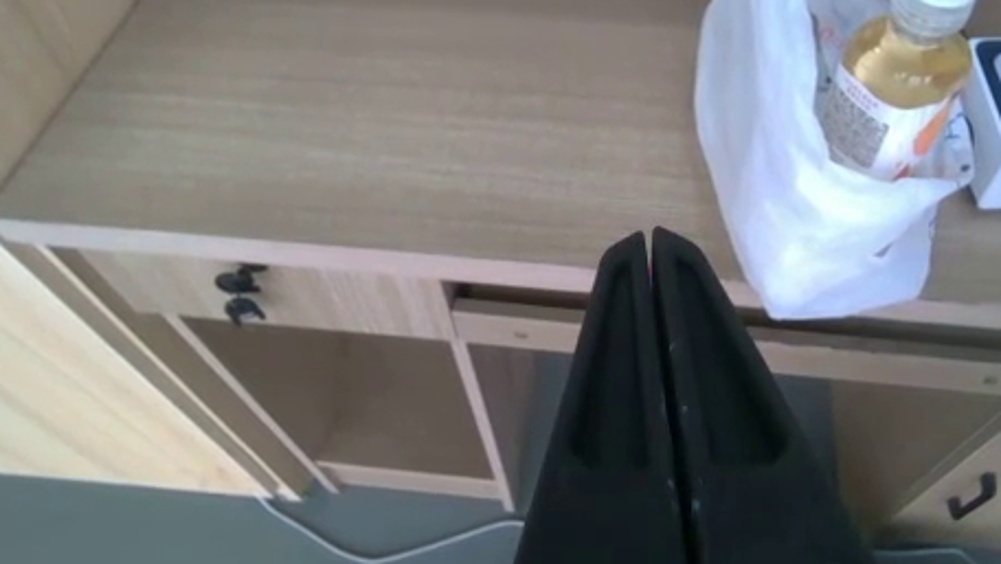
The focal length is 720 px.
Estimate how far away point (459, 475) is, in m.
1.06
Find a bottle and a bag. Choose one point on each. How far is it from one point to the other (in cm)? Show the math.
Bottle: at (907, 62), depth ≈ 39.0 cm
Bag: at (828, 227), depth ≈ 38.4 cm
Offset across the image ≈ 10.1 cm
Depth offset = 39.0 - 38.4 = 0.6 cm
Distance = √(offset across the image² + depth offset²) = √(10.1² + 0.6²) = 10.1 cm
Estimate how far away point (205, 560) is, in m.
1.11
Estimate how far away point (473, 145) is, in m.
0.55
